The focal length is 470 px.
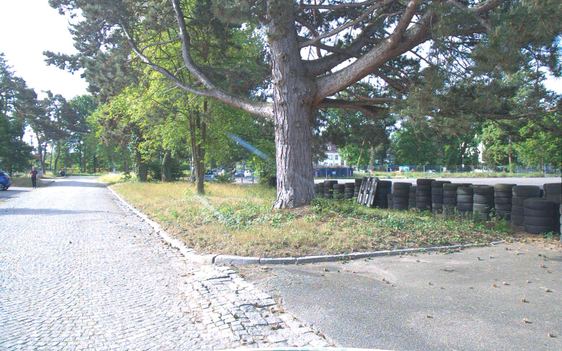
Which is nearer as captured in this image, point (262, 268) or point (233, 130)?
point (262, 268)

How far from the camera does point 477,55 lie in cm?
545

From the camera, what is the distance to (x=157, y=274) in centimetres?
714

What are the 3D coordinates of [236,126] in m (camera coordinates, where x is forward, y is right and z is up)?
(25.44, -2.61, 2.39)

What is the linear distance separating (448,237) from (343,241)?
2.21 m

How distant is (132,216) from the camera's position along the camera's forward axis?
16.5m

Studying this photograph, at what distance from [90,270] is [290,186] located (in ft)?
17.7

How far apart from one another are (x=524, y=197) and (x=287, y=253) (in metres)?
7.70

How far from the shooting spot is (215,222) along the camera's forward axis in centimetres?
1091

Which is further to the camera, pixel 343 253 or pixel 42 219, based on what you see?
pixel 42 219

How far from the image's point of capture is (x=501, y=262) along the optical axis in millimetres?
7509

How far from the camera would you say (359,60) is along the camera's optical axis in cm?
1097

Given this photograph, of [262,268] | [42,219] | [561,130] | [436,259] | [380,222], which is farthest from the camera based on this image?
[42,219]

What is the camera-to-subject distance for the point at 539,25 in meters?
4.67

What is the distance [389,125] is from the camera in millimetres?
17000

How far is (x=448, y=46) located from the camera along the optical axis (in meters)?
7.48

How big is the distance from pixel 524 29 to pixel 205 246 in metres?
5.96

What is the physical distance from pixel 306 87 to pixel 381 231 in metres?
4.11

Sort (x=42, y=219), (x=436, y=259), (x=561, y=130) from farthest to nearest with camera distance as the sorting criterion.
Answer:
(x=42, y=219), (x=561, y=130), (x=436, y=259)

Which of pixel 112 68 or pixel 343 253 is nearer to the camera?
pixel 343 253

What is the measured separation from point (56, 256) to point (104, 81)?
399 inches

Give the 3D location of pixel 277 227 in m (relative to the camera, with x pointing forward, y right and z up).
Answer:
(9.44, -0.17, -1.05)

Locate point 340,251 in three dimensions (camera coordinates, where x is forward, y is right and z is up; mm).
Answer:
(8206, 962, -1302)
